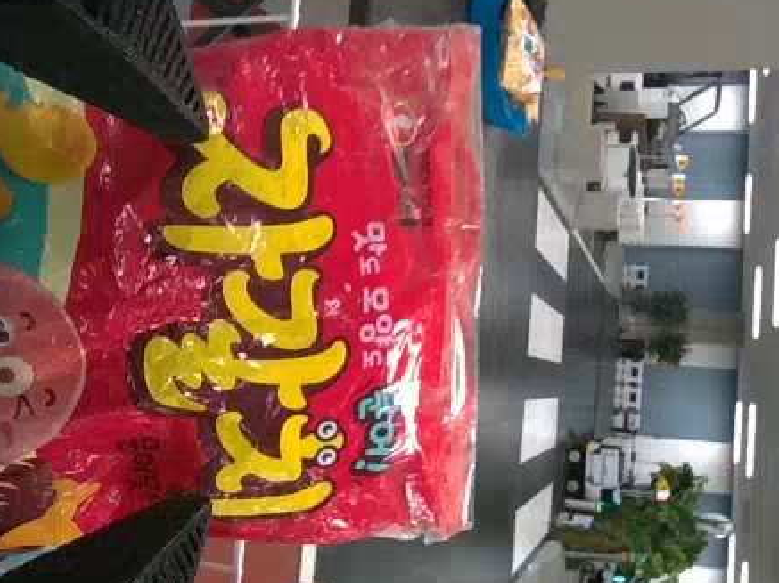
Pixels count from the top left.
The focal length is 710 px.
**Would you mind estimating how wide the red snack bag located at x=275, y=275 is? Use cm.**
11.6

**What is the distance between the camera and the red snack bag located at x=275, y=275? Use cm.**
18.9

